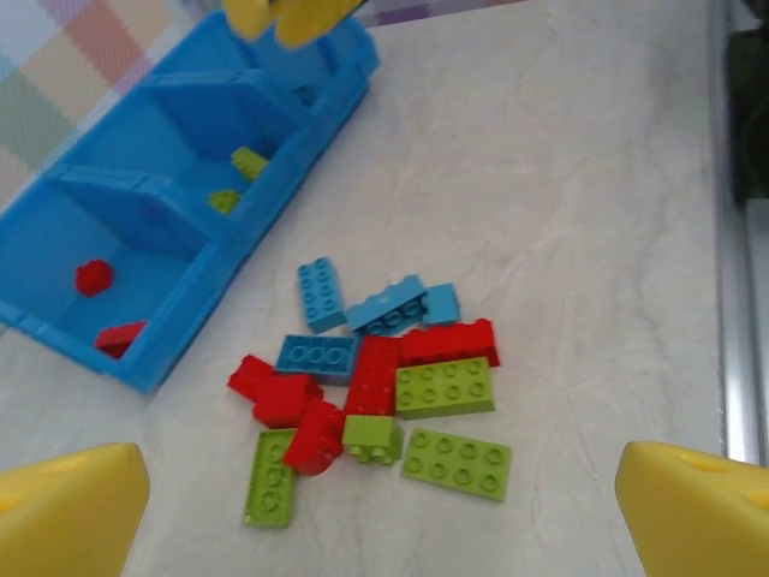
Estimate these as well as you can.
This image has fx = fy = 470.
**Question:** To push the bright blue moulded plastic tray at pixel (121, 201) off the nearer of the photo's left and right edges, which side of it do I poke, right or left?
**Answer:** right

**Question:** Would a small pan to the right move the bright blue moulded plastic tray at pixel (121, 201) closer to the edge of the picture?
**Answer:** yes

